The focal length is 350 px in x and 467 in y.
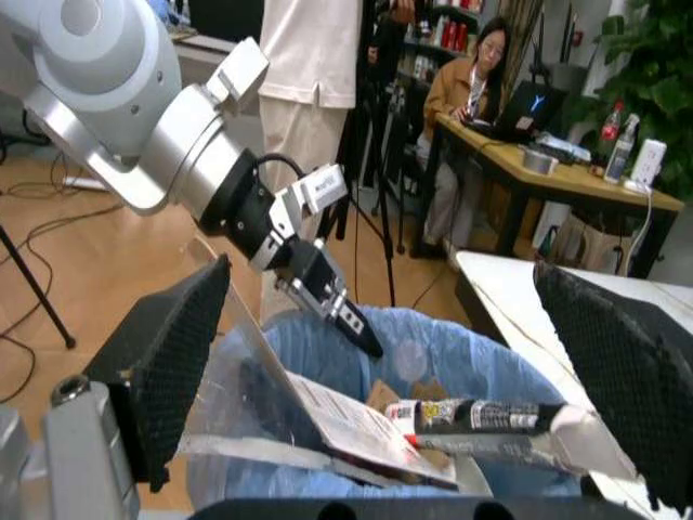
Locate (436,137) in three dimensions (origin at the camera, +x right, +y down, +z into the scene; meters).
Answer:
(0.585, -0.585, 2.167)

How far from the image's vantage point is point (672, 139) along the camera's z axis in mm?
2012

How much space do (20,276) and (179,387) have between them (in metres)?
2.029

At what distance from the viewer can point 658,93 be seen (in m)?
2.025

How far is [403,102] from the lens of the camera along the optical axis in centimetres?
261.4

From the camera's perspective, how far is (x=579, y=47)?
9.754 feet

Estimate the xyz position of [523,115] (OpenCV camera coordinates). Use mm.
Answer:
(918, -562, 1766)

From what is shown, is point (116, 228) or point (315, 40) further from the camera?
point (116, 228)

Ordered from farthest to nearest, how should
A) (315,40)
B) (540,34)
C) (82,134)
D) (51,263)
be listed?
(540,34) → (51,263) → (315,40) → (82,134)

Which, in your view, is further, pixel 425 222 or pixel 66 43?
pixel 425 222

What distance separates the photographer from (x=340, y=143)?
111.1 centimetres

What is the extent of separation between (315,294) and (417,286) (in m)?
1.922

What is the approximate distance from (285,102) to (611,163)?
4.584 ft

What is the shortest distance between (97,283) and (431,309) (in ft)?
5.532

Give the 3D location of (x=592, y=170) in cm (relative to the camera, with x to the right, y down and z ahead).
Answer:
(113.1, -31.4, 156.9)

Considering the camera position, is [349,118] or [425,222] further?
[425,222]

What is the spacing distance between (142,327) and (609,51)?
119.45 inches

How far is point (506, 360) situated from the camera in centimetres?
29.7

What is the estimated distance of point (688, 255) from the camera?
229.9cm

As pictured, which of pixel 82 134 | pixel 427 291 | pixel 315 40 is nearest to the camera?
pixel 82 134

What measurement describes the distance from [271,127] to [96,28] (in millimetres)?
805

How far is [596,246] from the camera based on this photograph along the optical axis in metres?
2.116

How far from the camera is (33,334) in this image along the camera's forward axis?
133.3 cm
